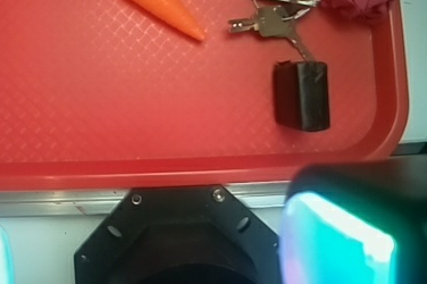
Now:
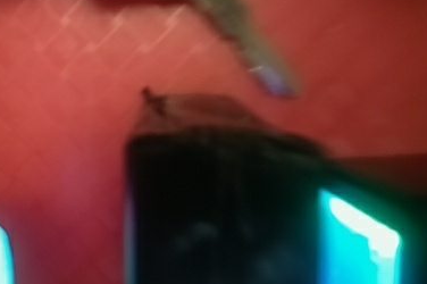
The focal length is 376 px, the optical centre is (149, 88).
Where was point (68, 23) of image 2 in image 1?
[252, 45]
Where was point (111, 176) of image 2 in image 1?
[266, 87]
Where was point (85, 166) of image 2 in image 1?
[259, 84]
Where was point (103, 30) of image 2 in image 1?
[262, 46]
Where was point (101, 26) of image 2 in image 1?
[261, 46]
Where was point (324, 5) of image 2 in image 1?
[321, 38]
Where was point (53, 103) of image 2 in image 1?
[249, 67]
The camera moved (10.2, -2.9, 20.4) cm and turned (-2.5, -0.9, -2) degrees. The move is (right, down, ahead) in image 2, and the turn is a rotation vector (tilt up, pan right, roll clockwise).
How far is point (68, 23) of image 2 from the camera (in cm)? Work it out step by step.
In image 1: (252, 45)
Lens distortion: small
Without the rotation = (252, 45) rotated by (2.5, 0.9, 2) degrees = (261, 32)
Parallax in x = 261 - 68 = 193 px
Pixels from centre = 261 - 149 = 112 px
Depth = (focal length · move right - pixels from centre · move ahead) / parallax = (376 · 10.2 - 112 · 20.4) / 193 = (3835.2 - 2284.8) / 193 = 1550.4 / 193 = 8.0 cm
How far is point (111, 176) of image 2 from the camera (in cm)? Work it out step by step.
In image 1: (266, 87)
Lens distortion: small
Without the rotation = (266, 87) rotated by (2.5, 0.9, 2) degrees = (273, 75)
Parallax in x = 273 - 111 = 162 px
Pixels from centre = 273 - 149 = 124 px
Depth = (focal length · move right - pixels from centre · move ahead) / parallax = (376 · 10.2 - 124 · 20.4) / 162 = (3835.2 - 2529.6) / 162 = 1305.6 / 162 = 8.1 cm
